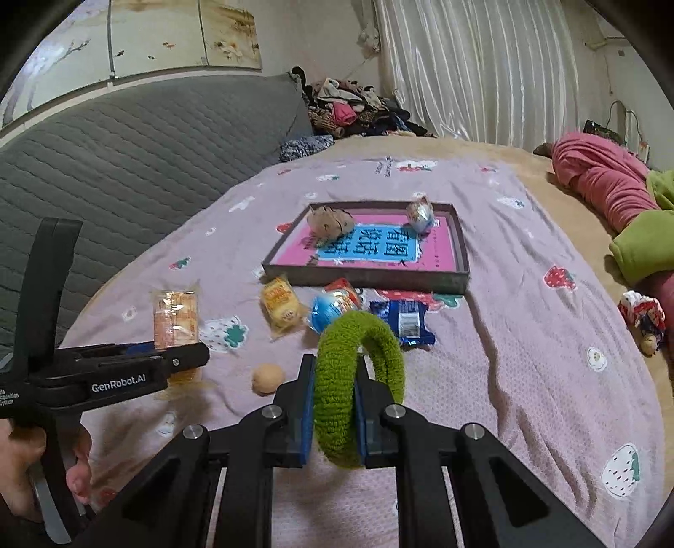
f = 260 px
What is the distance between the camera and the blue egg-shaped toy at 331,308, in centimeters? Digits only. 26.9
Report the depth value at the small tan ball at 268,378. Give it in centimeters. Digits only. 24.2
Compute the norm of the vector from the blue wrapper at 407,323 to the small tan ball at 268,378. Give it in centimeters. Digits only. 15.1
Tell me the distance from the camera to the surface at 339,459. Give it in centimeters. Digits only. 9.4
So how far away from us is the blue wrapper at 407,323 in this picture, in centimeters? Digits only. 25.6
the depth at the surface at 361,244, in centimeters? Digits only. 44.1
Tell me how far it is between the surface at 361,244 and the blue egg-shaped toy at 331,308. Give it in centimeters. Digits only. 20.6
